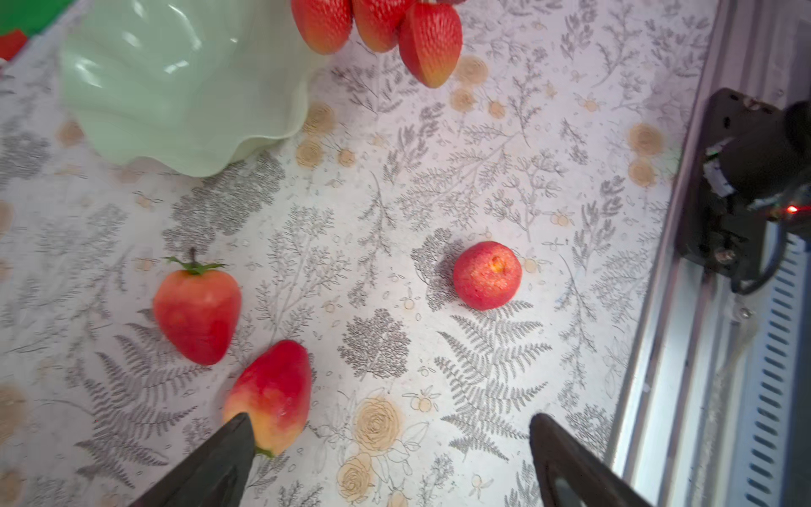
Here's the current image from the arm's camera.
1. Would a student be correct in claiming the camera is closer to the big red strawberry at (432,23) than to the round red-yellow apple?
yes
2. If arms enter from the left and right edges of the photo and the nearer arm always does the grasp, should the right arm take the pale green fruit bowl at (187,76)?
no
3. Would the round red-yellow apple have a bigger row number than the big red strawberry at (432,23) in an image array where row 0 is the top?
yes
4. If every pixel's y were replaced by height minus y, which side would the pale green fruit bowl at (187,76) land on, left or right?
left
